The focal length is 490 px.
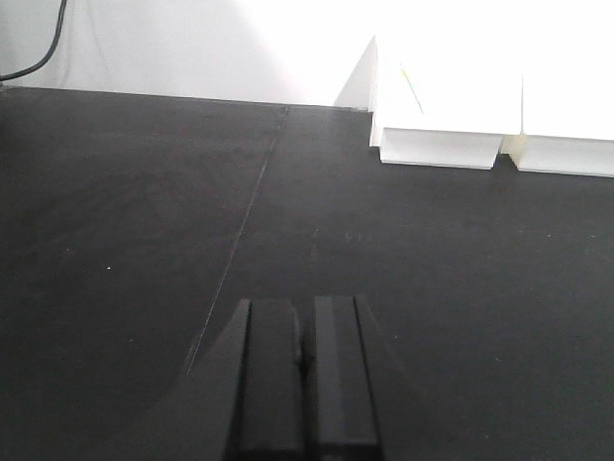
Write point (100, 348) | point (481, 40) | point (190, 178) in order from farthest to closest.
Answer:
point (481, 40)
point (190, 178)
point (100, 348)

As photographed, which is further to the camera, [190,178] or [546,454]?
[190,178]

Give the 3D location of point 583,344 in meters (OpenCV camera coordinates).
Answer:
(0.190, 0.078, 0.344)

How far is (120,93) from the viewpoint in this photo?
77.1cm

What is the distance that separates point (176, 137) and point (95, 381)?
394 millimetres

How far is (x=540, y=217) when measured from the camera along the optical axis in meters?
0.488

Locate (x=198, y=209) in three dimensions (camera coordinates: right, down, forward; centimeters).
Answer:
(-10.7, -2.1, 47.9)

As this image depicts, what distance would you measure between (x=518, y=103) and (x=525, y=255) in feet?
0.646

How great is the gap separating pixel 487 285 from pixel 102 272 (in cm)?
30.8

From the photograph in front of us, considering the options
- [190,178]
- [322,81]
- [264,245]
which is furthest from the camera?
[322,81]

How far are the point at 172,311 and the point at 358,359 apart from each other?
0.292 m

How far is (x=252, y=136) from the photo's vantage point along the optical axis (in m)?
0.644

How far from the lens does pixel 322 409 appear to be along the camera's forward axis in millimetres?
78

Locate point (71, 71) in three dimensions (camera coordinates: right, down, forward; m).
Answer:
(-0.372, -0.251, 0.765)

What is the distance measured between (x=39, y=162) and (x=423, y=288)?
448 mm

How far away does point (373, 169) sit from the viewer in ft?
1.866

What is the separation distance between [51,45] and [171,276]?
1.596 ft

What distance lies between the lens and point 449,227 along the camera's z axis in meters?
0.466

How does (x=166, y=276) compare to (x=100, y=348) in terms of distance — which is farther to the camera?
(x=166, y=276)

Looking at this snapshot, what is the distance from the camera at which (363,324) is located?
99 mm

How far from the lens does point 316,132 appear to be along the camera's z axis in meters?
0.661

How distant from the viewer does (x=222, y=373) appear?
8.3 cm

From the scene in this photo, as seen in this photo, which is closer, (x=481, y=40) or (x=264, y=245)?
(x=264, y=245)
